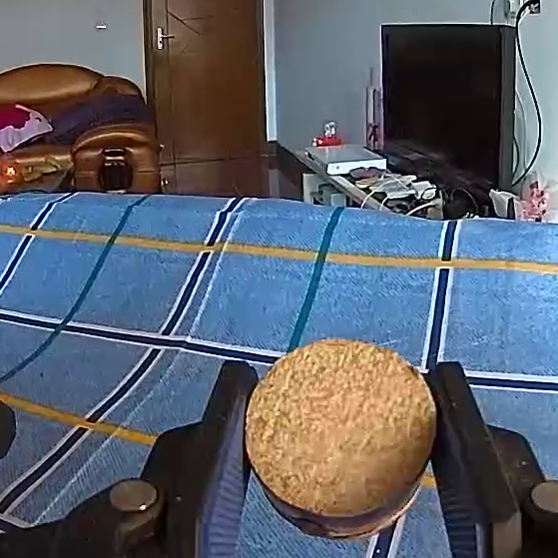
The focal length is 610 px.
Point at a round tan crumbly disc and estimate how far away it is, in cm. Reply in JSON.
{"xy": [337, 417], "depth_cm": 10.2}
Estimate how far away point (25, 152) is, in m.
2.906
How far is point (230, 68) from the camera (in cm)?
444.4
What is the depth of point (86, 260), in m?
0.409
